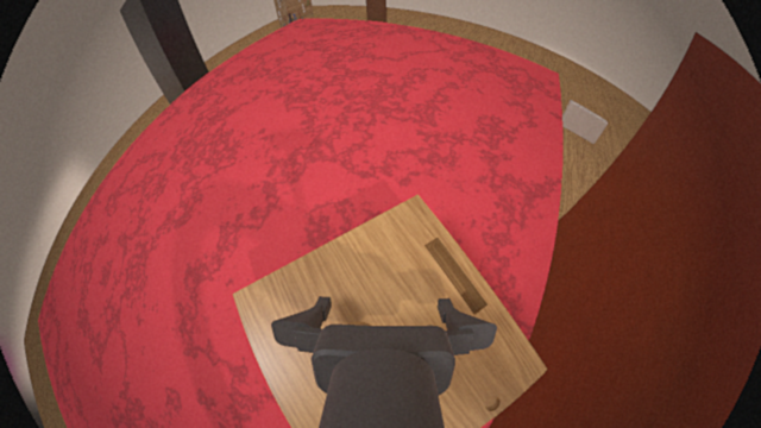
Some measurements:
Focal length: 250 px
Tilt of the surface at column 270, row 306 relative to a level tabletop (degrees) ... 0 deg
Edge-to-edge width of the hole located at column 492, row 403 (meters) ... 0.014 m
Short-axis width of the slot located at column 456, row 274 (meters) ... 0.015 m
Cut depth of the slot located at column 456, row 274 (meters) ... 0.022 m
